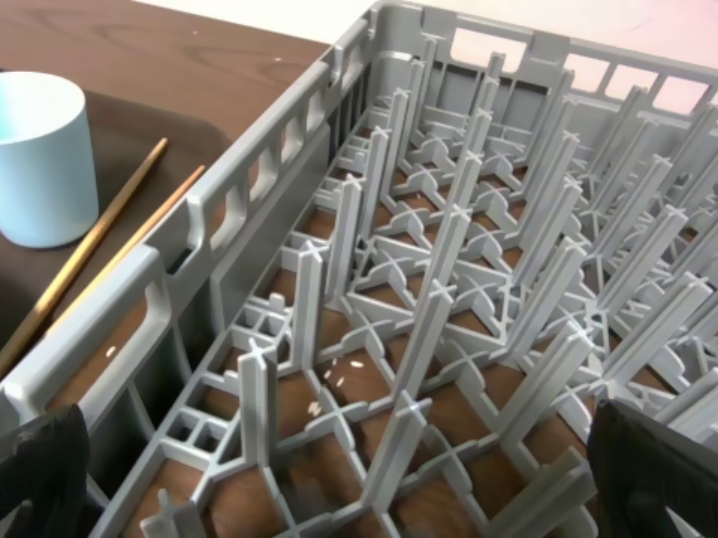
<question>distance between the light blue cup located at column 18, row 157 and the point at column 705, row 251 in metres?</question>
<answer>about 0.399 m</answer>
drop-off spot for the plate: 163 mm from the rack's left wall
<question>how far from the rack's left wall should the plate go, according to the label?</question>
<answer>the plate should go 163 mm from the rack's left wall.</answer>
<question>Depth estimate for the point at column 313, row 332, please. Report lengths in metres.</question>
<answer>about 0.229 m</answer>
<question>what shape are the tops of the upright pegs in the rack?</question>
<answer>cross or plus shaped</answer>
<question>what depth is the light blue cup located at column 18, row 157 at
Report lengths in metres.</question>
<answer>about 0.235 m</answer>
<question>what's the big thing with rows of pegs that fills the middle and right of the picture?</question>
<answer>it's a gray plastic dish rack with upright pegs.</answer>
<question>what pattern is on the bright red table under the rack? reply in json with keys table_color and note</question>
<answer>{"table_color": "brown", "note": "the table isn't bright red, it's brown"}</answer>
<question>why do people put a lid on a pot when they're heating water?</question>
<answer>a lid keeps the heat in, so the water boils faster.</answer>
